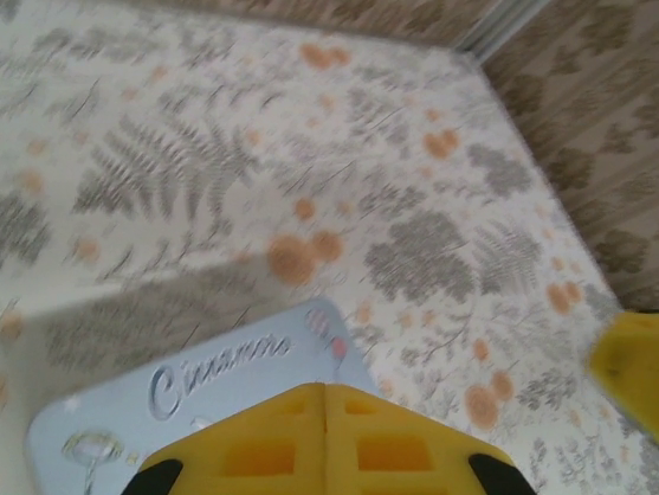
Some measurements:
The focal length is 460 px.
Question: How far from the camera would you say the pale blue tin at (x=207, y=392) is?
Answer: 22.5 cm

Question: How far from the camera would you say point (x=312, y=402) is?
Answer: 8.2 cm

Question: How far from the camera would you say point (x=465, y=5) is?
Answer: 68.3 cm

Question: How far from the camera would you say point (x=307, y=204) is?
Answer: 41.8 cm

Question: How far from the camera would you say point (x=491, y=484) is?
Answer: 5.9 cm

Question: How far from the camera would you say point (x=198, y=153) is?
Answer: 37.8 cm

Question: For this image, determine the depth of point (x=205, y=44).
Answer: 43.6 cm

